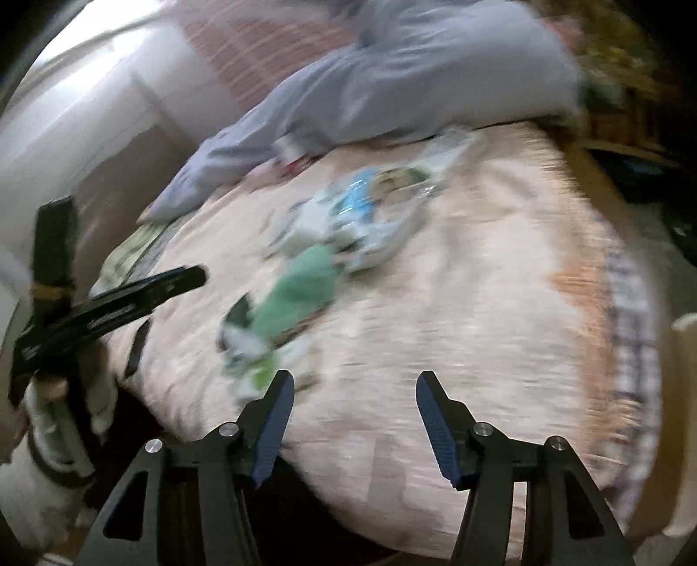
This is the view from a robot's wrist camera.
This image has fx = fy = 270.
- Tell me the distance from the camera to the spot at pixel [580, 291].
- Approximately 13.7 centimetres.
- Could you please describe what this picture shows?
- A blurry wrist-camera view shows two dark gripper fingers in front of a bed with a pale blanket, some crumpled green, blue and white items and grey-blue bedding, with another black device held by a gloved hand on the left.
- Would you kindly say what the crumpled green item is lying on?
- The crumpled green item is lying on a pale, cream-pink blanket.
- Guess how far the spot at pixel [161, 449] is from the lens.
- Approximately 6.2 centimetres.
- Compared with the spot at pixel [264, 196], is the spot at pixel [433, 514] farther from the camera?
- No.
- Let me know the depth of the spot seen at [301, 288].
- Approximately 26.0 centimetres.
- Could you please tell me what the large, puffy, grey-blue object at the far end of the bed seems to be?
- A pillow or bedding
